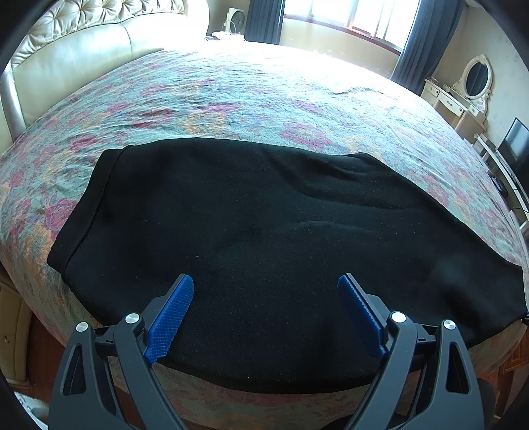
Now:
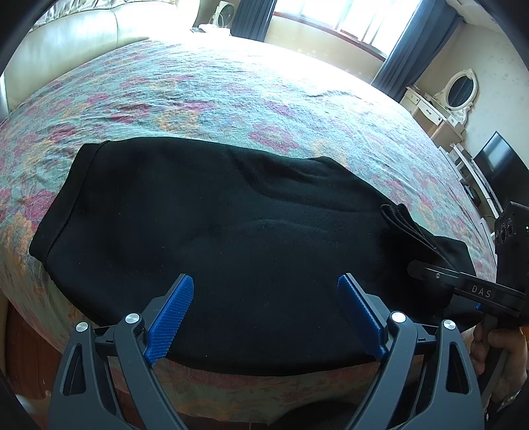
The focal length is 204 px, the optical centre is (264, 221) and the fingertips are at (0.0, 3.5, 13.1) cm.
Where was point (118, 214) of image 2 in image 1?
[144, 220]
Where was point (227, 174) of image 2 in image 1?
[263, 173]
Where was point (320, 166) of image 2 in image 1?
[359, 162]
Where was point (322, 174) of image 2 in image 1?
[362, 170]
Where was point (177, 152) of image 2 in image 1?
[207, 153]
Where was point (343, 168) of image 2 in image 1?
[382, 164]
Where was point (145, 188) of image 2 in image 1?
[174, 191]
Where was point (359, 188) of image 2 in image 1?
[400, 184]
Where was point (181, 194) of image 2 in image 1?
[214, 196]
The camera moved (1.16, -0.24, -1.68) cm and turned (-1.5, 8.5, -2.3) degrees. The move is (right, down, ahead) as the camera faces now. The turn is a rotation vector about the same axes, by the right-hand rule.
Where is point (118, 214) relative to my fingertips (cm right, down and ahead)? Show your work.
Same point in image 1: (144, 220)
Lens distortion: too large to triangulate
Depth by eye ≈ 15.5 cm
Right of the camera ≈ -13.7 cm
Down from the camera ≈ -0.6 cm
From the fingertips = (right, down, depth) − fingertips = (-13.7, -0.6, 15.5) − (0.0, 3.5, 13.1) = (-13.7, -4.1, 2.4) cm
Would closing now pinch that exact spot? no
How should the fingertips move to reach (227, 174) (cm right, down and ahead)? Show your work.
Same point in image 1: (263, 173)
Lens distortion: small
Without the rotation = (263, 173) rotated by (1.5, -8.5, 2.3) degrees = (234, 166)
Parallax in y = 166 − 174 = -8 px, too small to triangulate
Depth by eye ≈ 20.7 cm
Right of the camera ≈ -3.9 cm
Down from the camera ≈ -4.9 cm
From the fingertips = (right, down, depth) − fingertips = (-3.9, -4.9, 20.7) − (0.0, 3.5, 13.1) = (-3.9, -8.4, 7.6) cm
Would closing now pinch that exact spot? no
